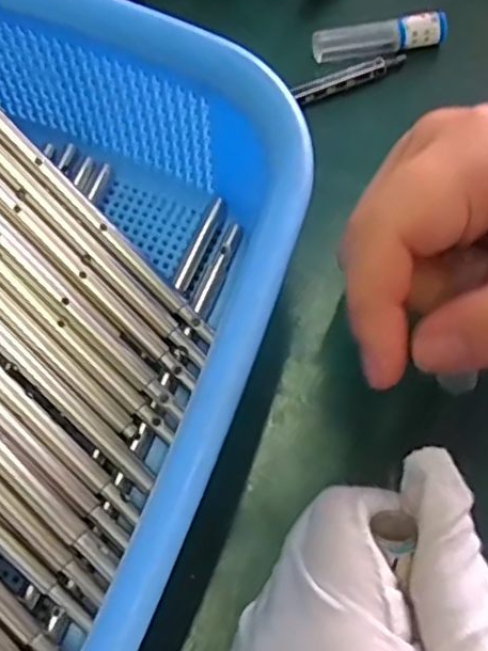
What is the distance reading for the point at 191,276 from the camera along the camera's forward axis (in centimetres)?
26.6

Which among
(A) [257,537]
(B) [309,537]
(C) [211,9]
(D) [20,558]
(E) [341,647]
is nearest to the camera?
(E) [341,647]

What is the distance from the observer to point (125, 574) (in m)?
0.176

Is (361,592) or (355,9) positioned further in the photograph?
(355,9)

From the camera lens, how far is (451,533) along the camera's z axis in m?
0.174

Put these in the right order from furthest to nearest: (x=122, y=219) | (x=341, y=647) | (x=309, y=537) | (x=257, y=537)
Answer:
(x=122, y=219) → (x=257, y=537) → (x=309, y=537) → (x=341, y=647)

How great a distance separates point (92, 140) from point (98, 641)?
19.0cm

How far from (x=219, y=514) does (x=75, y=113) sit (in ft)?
0.550

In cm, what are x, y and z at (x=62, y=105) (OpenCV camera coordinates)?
(-7.3, -8.9, 27.9)

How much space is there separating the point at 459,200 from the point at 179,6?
205 mm

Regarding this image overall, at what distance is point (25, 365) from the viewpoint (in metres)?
0.231

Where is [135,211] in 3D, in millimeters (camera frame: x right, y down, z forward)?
(-44, -46, 278)

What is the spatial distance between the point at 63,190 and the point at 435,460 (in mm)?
153

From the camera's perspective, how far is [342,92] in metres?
0.293

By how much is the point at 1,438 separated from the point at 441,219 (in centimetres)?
15.2

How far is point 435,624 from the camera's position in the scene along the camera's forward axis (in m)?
0.171

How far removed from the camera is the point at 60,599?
22.2 centimetres

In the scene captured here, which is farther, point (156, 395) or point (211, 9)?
point (211, 9)

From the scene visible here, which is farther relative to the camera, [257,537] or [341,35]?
[341,35]

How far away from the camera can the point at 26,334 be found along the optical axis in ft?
0.765

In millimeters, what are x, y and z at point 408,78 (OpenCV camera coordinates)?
(74, -111, 304)

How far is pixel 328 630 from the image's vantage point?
0.167 meters

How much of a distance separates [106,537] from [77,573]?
0.014 meters
